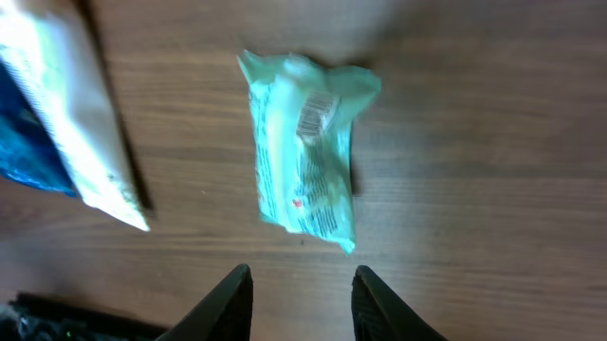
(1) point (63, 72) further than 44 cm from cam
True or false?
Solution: false
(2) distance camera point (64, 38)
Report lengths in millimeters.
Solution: 180 mm or so.
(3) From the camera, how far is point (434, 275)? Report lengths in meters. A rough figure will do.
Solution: Looks like 0.25 m.
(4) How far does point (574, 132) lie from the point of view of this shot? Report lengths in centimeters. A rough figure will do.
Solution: The depth is 16 cm.
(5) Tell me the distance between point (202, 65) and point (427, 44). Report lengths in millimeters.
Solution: Around 136 mm.
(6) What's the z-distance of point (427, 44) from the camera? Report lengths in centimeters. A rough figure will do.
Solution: 16 cm from the camera.
